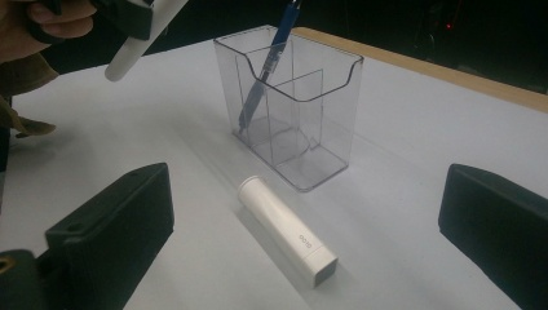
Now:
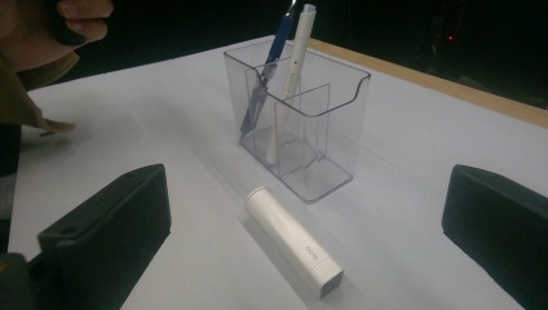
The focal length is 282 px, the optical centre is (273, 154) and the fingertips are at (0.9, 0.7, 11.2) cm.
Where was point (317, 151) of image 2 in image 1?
[310, 139]
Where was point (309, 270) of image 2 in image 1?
[303, 259]
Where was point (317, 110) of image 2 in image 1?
[309, 95]
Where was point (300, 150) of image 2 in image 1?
[294, 139]
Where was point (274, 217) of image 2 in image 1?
[267, 207]
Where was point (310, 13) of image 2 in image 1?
out of view
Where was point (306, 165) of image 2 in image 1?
[301, 154]
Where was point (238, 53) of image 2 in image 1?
[229, 40]
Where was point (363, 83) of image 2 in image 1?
[356, 67]
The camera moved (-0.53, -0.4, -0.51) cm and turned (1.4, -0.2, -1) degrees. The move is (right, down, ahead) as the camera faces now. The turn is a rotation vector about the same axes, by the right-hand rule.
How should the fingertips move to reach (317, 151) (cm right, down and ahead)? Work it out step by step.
In image 1: (310, 139)
Lens distortion: small
With the camera's turn undone = (310, 139) rotated by (-1.4, 0.2, 1) degrees = (311, 147)
Parallax in x = 311 − 317 = -6 px, too small to triangulate
Depth by eye ≈ 21.2 cm
Right of the camera = (x − centre x) × depth / focal length = (317 − 273) × 21.2 / 282 = 3.3 cm
Down from the camera = (y − centre y) × depth / focal length = (151 − 154) × 21.2 / 282 = -0.2 cm
Offset = (right, down, depth) − fingertips = (3.3, -0.2, 21.2) − (0.9, 0.7, 11.2) = (2.4, -0.9, 10.0) cm
Between the fingers? no
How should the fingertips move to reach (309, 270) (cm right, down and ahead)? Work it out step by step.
In image 1: (303, 259)
Lens distortion: small
With the camera's turn undone = (303, 259) rotated by (-1.4, 0.2, 1) degrees = (302, 267)
Parallax in x = 302 − 309 = -7 px, too small to triangulate
Depth by eye ≈ 17.3 cm
Right of the camera = (x − centre x) × depth / focal length = (309 − 273) × 17.3 / 282 = 2.2 cm
Down from the camera = (y − centre y) × depth / focal length = (270 − 154) × 17.3 / 282 = 7.1 cm
Offset = (right, down, depth) − fingertips = (2.2, 7.1, 17.3) − (0.9, 0.7, 11.2) = (1.3, 6.4, 6.1) cm
Between the fingers? no
